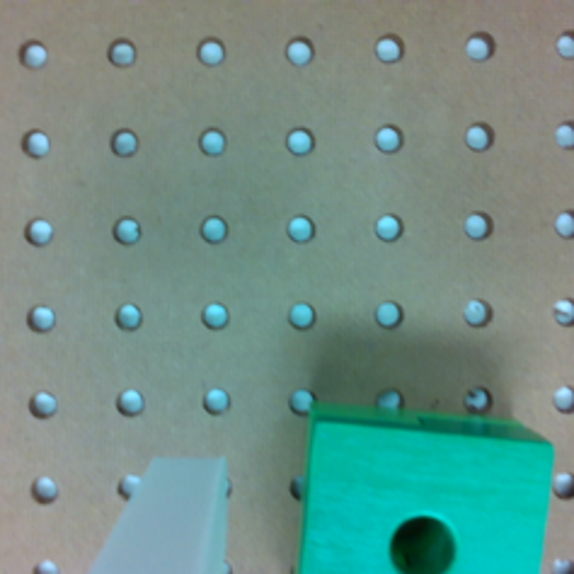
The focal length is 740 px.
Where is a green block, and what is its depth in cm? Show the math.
Pixel: (415, 495)
Opposite edges: (306, 491), (545, 512)
Size in pixels = √((545 - 306)² + (512 - 491)²) = 240 px
Actual size ≈ 5.9 cm
Distance from the camera = focal length · actual size / size in pixels = 740 · 5.9 / 240 = 18.2 cm
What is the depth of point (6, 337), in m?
0.216
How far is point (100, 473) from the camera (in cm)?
21.8
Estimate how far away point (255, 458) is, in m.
0.217
